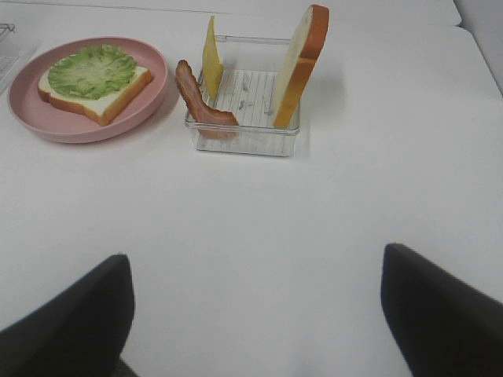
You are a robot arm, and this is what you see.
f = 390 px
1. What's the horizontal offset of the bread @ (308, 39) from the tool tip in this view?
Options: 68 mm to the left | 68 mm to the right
68 mm to the right
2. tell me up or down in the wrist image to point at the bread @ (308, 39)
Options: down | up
up
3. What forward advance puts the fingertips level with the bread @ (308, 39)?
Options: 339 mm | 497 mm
339 mm
